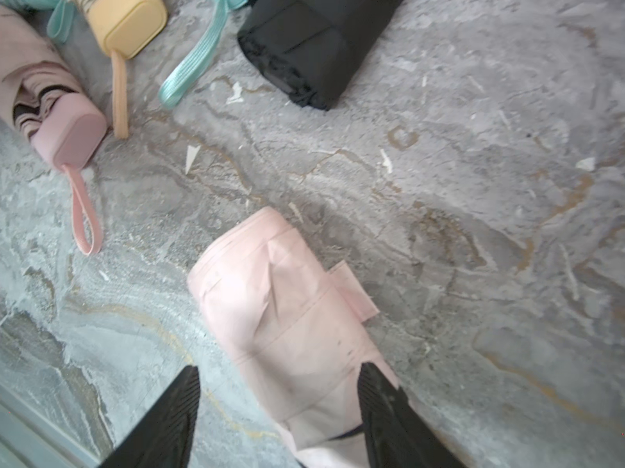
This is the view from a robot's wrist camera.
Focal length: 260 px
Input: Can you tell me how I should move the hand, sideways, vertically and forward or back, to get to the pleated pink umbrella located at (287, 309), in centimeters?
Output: To get to the pleated pink umbrella located at (287, 309): 0.1 cm to the right, 0.8 cm up and 2.6 cm forward.
